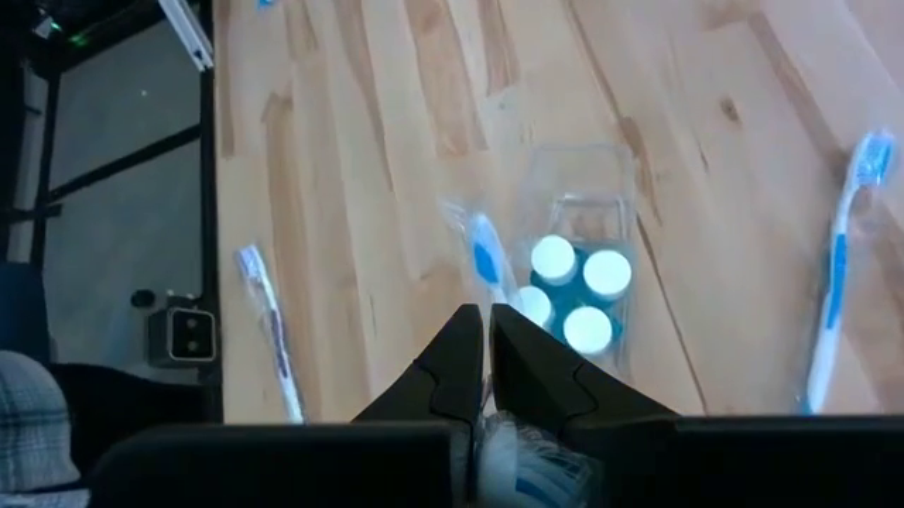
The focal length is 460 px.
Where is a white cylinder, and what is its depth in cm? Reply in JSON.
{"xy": [554, 260], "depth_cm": 23.7}
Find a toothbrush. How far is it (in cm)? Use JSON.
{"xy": [873, 154], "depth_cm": 27.6}
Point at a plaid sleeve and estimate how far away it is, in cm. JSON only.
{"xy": [36, 463], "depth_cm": 56.2}
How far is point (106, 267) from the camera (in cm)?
169.0
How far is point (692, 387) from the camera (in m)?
0.28
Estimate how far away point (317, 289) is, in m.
0.39
